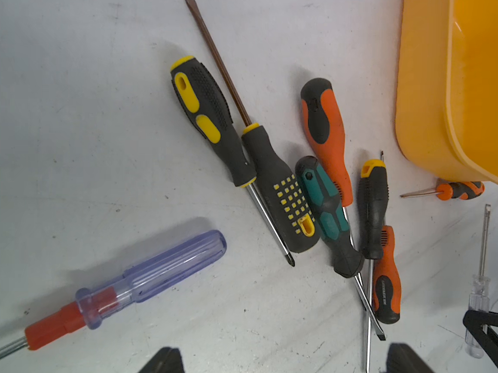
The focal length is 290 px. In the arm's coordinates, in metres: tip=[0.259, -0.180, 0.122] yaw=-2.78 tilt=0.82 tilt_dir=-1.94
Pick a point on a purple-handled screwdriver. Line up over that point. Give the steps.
Purple-handled screwdriver: pixel (162, 261)
Going straight down, the gripper lands at: (175, 292)
Offset right in the image ≈ -0.012 m
Offset up in the image ≈ 0.019 m
Image right, in the arm's axes = (cos(yaw), sin(yaw)) = (cos(-2.78), sin(-2.78)) = (-0.935, -0.354)
Image up, in the arm's axes = (-sin(yaw), cos(yaw)) = (0.354, -0.935)
Move = offset right × image right + offset up × image up = -0.012 × (-0.935, -0.354) + 0.019 × (0.354, -0.935) = (0.018, -0.014) m
New position = tip + move = (0.259, -0.180) + (0.018, -0.014) = (0.277, -0.194) m
Length of the move = √(0.018² + (-0.014)²) = 0.023 m
Lined up before the move (within 0.02 m)? 0.023 ≥ 0.02, so no
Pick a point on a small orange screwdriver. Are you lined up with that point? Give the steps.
Small orange screwdriver: pixel (460, 190)
Going straight down, the gripper lands at: (175, 292)
Offset right in the image ≈ 0.327 m
Offset up in the image ≈ 0.075 m
Image right, in the arm's axes = (cos(yaw), sin(yaw)) = (cos(-2.78), sin(-2.78)) = (-0.935, -0.354)
Image up, in the arm's axes = (-sin(yaw), cos(yaw)) = (0.354, -0.935)
Move = offset right × image right + offset up × image up = 0.327 × (-0.935, -0.354) + 0.075 × (0.354, -0.935) = (-0.279, -0.186) m
New position = tip + move = (0.259, -0.180) + (-0.279, -0.186) = (-0.020, -0.366) m
Length of the move = √((-0.279)² + (-0.186)²) = 0.335 m
Lined up (within 0.02 m)? 0.335 ≥ 0.02, so no
